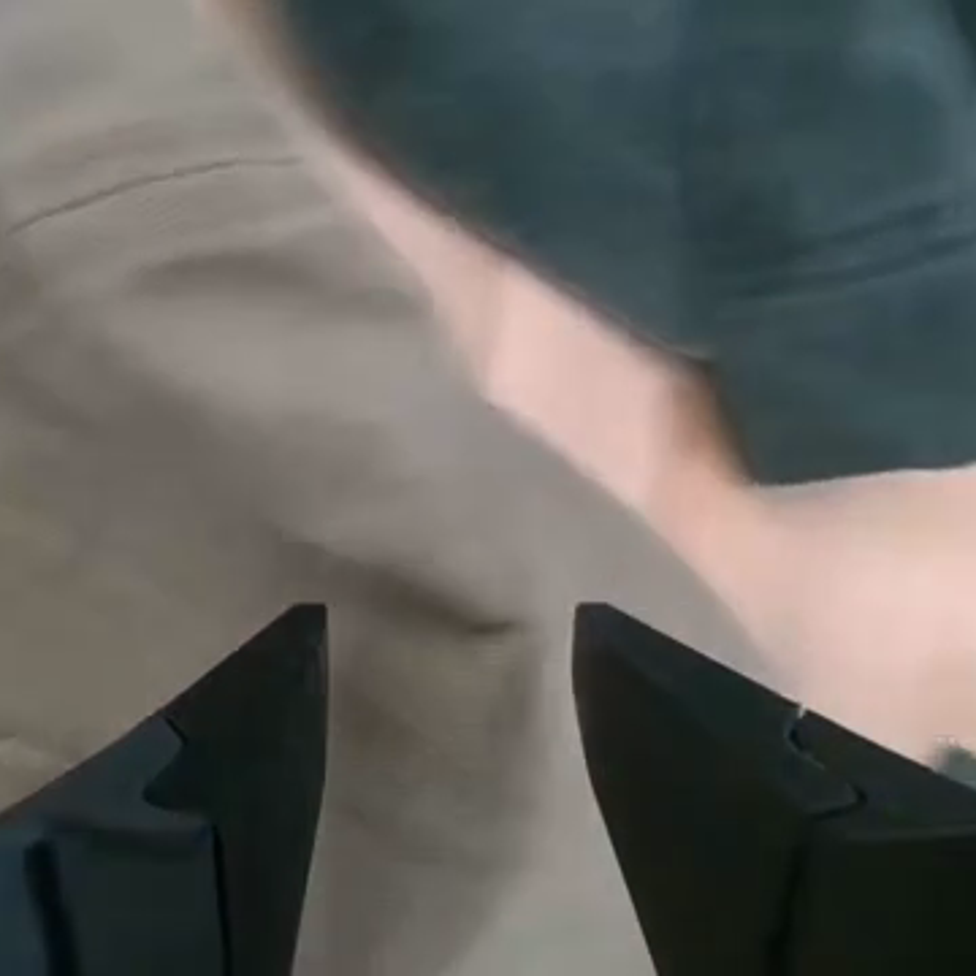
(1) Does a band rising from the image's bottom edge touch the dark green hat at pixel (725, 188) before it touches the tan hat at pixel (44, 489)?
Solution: No
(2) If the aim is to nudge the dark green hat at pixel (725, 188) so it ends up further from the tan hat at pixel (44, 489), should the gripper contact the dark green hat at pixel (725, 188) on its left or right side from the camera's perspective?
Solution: Left
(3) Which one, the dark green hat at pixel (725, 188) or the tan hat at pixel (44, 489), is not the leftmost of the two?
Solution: The dark green hat
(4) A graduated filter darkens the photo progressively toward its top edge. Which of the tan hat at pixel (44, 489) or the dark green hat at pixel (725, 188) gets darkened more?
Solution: The dark green hat
